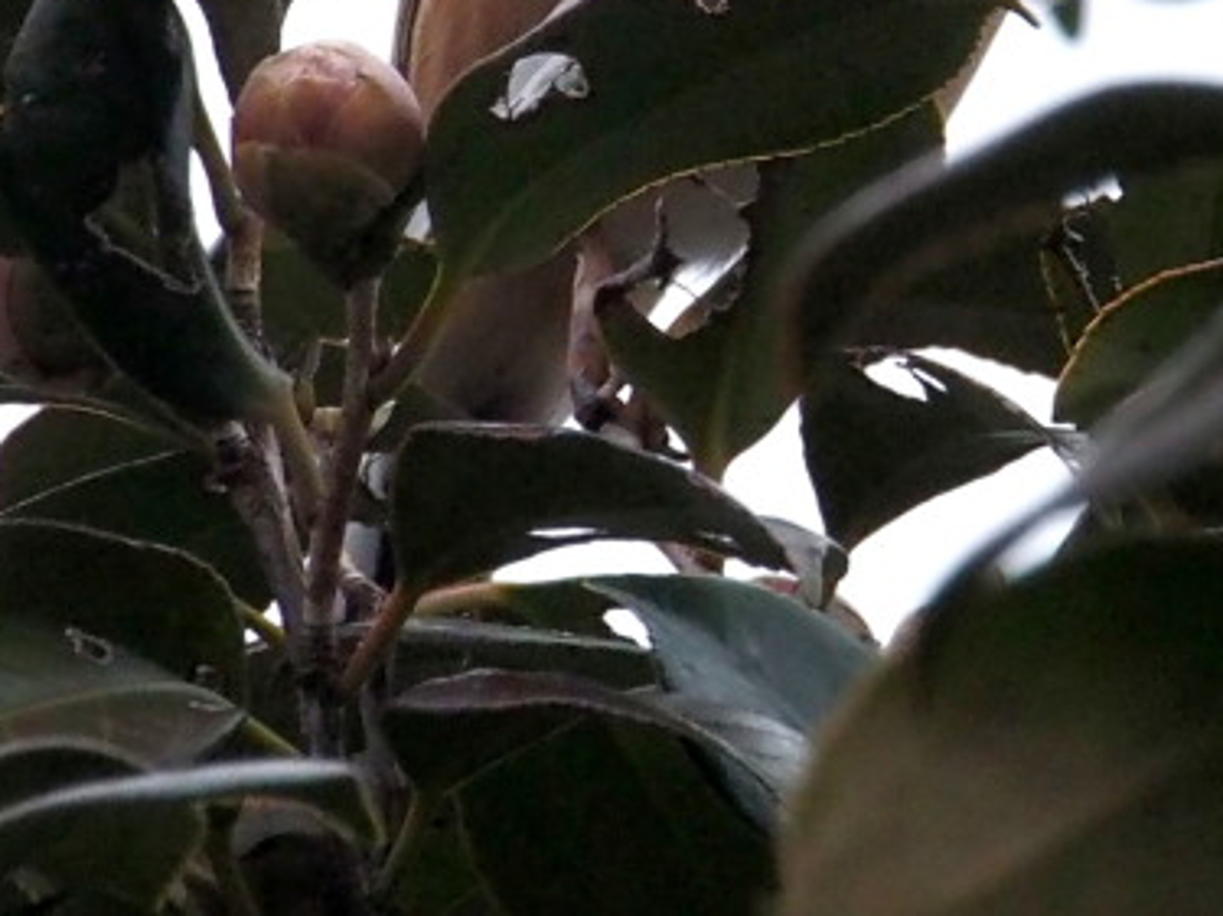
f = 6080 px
Prompt: How far is the green leaf located at (x=1015, y=193) from where the picture was taken? Measure in cm. Return JSON.
Response: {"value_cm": 38.3}

Prompt: Which one is more in the foreground, point (x=308, y=154) or point (x=937, y=451)? Return JSON.
Response: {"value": "point (x=308, y=154)"}

Prompt: Say the depth of the camellia bud located at (x=331, y=151). Measure in cm. Return JSON.
Response: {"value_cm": 52.4}

Prompt: Estimate depth: point (x=627, y=154). Measure in cm. Return JSON.
Response: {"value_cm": 53.8}

Prompt: What's the distance to point (x=516, y=161) from the camera position? Measure in cm. Return JSON.
Response: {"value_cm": 53.5}

Prompt: How distant is the camellia bud located at (x=331, y=151) from the green leaf located at (x=1015, y=193)? Measure in cm. Return JSON.
Response: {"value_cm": 15.3}

